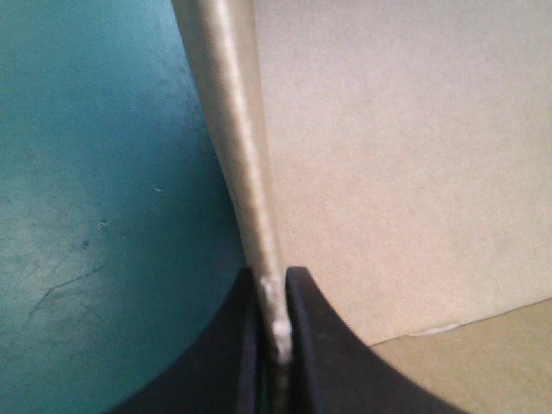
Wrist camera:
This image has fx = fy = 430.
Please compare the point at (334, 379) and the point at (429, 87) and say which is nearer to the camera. the point at (334, 379)
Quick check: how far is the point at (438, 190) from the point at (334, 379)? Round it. 15 centimeters
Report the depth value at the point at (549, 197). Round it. 21 centimeters
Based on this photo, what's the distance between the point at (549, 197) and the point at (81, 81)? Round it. 23 centimeters
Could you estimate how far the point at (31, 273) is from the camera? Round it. 20 centimeters
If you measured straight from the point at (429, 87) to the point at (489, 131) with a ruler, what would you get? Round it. 4 centimeters
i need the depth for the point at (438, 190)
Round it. 20 centimeters
